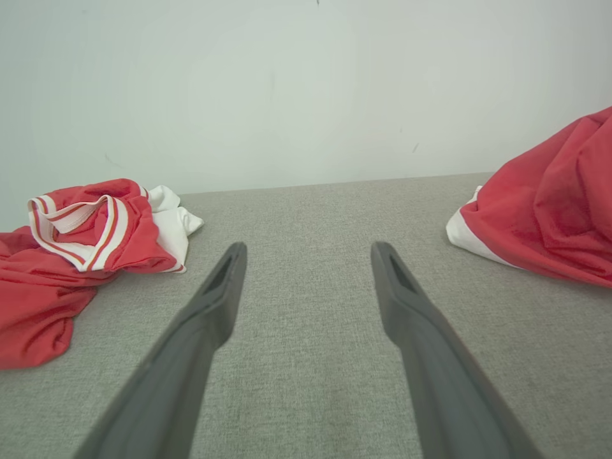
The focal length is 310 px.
From the point at <569, 273>, how far is the point at <451, 48>?
[A] 47.3 centimeters
[B] 72.0 centimeters
[C] 31.2 centimeters
[D] 20.5 centimeters
Answer:
A
Checking: how far is the point at <445, 28> from my camera right now?
[A] 115.4 centimeters
[B] 53.0 centimeters
[C] 251.4 centimeters
[D] 24.3 centimeters
Answer:
B
Which sits in front relative to the camera, the point at <340, 347> or the point at <466, 90>?
[A] the point at <466, 90>
[B] the point at <340, 347>
Answer:
B
The point at <569, 273> and the point at <266, 120>: which one is nearer to the camera?
[A] the point at <266, 120>
[B] the point at <569, 273>
Answer:
B
